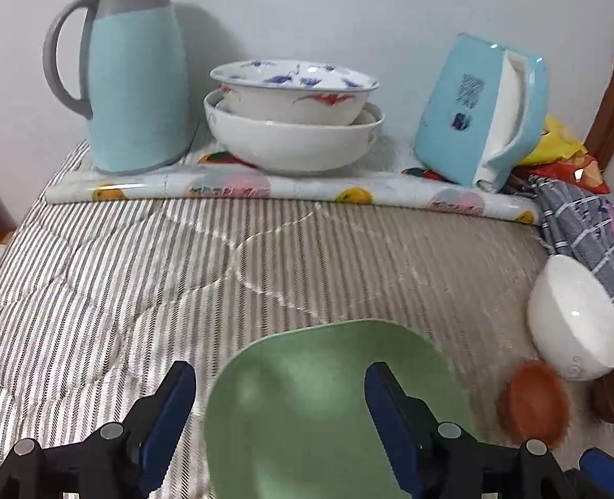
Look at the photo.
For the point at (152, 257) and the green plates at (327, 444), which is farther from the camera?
the point at (152, 257)
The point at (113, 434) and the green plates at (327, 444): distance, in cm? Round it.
around 13 cm
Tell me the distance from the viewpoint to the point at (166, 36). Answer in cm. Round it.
around 25 cm
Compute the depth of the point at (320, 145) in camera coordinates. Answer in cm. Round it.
around 27 cm
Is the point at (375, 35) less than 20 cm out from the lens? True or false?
false
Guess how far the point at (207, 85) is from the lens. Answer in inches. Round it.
around 15 in
